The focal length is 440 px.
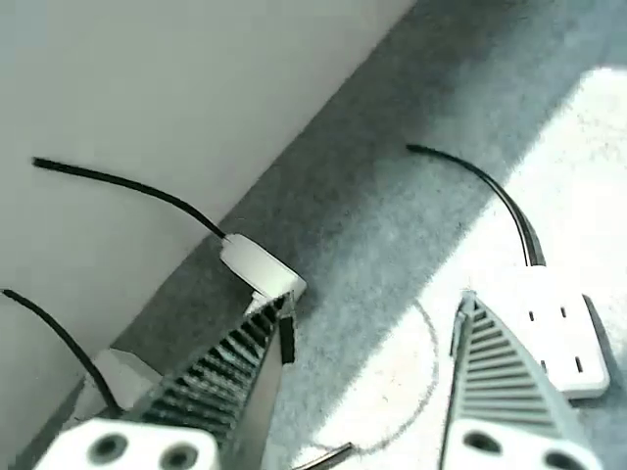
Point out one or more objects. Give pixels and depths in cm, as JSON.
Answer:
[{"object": "loose plug", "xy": [257, 265], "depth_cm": 25.1}, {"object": "wall", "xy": [147, 98], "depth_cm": 26.3}, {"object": "outlet socket", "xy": [560, 324], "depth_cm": 17.9}]

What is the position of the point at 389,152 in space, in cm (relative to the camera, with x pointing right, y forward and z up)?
(5.1, 29.5, 5.5)

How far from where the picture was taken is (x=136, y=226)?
293mm

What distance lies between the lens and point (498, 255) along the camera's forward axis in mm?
226

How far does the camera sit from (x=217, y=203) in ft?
1.075

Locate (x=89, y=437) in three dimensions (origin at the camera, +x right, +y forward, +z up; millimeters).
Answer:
(-37, 74, -34)

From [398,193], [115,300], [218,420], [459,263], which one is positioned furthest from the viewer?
[115,300]

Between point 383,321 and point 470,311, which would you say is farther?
point 383,321

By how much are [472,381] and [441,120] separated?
231mm

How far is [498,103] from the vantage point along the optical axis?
27.6 centimetres

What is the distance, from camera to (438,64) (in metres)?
0.319

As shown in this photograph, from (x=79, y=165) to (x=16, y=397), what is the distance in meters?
0.161

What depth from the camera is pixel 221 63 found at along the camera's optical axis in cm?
28.5

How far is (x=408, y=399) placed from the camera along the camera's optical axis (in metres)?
0.209

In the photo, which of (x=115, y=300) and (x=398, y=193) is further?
(x=115, y=300)

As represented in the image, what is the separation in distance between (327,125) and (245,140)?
6.4 cm

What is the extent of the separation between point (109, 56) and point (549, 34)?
269 millimetres

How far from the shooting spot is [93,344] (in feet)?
1.018
